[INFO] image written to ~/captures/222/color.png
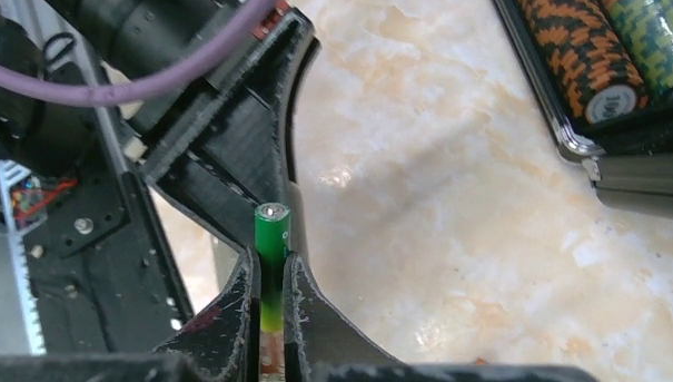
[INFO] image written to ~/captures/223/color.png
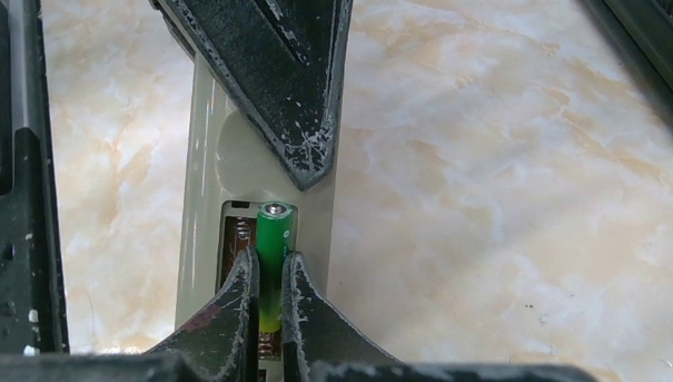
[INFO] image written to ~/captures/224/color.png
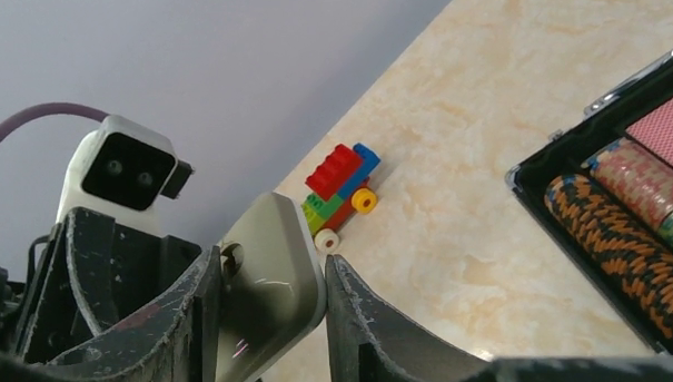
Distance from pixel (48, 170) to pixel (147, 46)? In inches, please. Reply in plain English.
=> The distance is about 8.0 inches.
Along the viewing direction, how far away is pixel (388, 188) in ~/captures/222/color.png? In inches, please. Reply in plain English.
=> It's roughly 13.6 inches from the lens.
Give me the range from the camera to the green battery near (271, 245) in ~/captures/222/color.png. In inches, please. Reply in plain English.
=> I'd say 5.3 inches.
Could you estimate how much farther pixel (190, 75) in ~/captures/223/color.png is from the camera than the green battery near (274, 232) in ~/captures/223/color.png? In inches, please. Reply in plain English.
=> Estimated 5.8 inches.
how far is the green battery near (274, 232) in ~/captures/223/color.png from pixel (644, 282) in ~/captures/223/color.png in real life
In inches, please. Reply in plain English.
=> About 5.6 inches.
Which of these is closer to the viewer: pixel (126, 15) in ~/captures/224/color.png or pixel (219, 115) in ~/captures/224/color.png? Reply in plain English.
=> Pixel (126, 15) in ~/captures/224/color.png is closer.
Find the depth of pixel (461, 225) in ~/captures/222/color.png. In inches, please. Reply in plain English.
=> Roughly 12.8 inches from the viewpoint.
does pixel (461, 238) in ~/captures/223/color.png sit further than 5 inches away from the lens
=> Yes.
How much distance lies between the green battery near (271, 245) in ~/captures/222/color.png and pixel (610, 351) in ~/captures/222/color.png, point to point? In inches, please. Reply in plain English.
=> It comes to 9.4 inches.
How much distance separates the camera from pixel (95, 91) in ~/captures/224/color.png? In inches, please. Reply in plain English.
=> Approximately 22.5 inches.
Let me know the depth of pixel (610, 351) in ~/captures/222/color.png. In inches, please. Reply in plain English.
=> Its depth is about 11.1 inches.
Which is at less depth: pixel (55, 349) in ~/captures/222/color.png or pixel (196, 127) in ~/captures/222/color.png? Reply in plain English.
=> Pixel (196, 127) in ~/captures/222/color.png, it seems.
